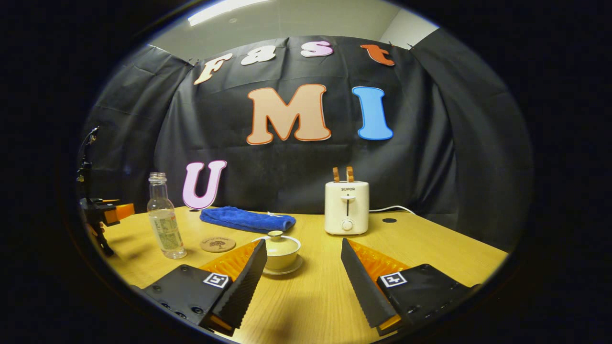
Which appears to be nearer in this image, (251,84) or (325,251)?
(325,251)

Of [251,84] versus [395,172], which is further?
[251,84]

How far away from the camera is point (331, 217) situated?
42.8cm

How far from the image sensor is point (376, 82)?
24.69 inches

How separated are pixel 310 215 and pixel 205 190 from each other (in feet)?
1.980

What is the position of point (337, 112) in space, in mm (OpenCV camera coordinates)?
(150, -345, 663)

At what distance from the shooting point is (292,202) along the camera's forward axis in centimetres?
70.5

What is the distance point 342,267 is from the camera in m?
0.239

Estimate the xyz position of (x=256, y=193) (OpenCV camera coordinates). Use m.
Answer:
(-0.248, 0.101, 0.722)

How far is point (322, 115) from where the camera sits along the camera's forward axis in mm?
667

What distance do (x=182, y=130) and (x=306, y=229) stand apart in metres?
1.077

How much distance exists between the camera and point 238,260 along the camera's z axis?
90 mm

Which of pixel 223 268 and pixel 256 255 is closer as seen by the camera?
pixel 223 268

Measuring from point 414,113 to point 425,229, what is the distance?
23.47 inches

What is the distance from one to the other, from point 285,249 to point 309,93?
2.500ft

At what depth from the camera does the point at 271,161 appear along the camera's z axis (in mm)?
705

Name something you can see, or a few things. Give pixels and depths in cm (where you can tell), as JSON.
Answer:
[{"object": "teacup", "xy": [281, 253], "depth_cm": 21.1}, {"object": "lid", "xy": [276, 235], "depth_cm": 24.0}, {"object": "water bottle", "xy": [164, 219]}, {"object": "coaster", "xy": [217, 244], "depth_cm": 30.2}, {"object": "tabletop", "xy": [430, 248]}]

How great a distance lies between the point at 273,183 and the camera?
2.332ft
